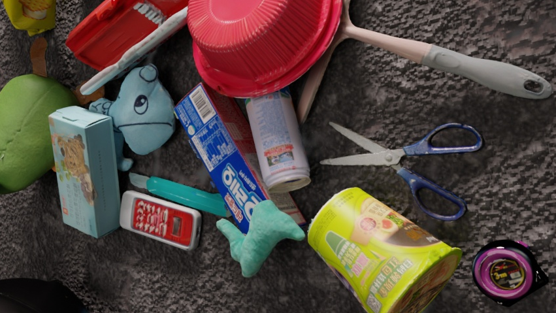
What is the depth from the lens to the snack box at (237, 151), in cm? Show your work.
Edge pixels: (223, 95), (299, 225)
True span across the view ≈ 17.8 cm
Span in pixels = sqrt((299 - 223)^2 + (225 - 95)^2) = 151 px
Focal length ≈ 600 px
Depth = focal length * true span / span in pixels = 600 * 17.8 / 151 = 70.7 cm
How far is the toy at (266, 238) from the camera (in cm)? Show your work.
Edge pixels: (231, 256), (293, 219)
True span across the view ≈ 7.9 cm
Span in pixels = sqrt((293 - 231)^2 + (256 - 219)^2) = 72 px
Depth = focal length * true span / span in pixels = 600 * 7.9 / 72 = 65.8 cm
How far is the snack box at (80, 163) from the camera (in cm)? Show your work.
Edge pixels: (78, 106), (96, 237)
True span across the view ≈ 18.3 cm
Span in pixels = sqrt((96 - 78)^2 + (237 - 106)^2) = 132 px
Depth = focal length * true span / span in pixels = 600 * 18.3 / 132 = 83.2 cm
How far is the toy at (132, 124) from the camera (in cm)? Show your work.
Edge pixels: (124, 77), (159, 148)
True span across the view ≈ 10.7 cm
Span in pixels = sqrt((159 - 124)^2 + (148 - 77)^2) = 79 px
Depth = focal length * true span / span in pixels = 600 * 10.7 / 79 = 81.3 cm
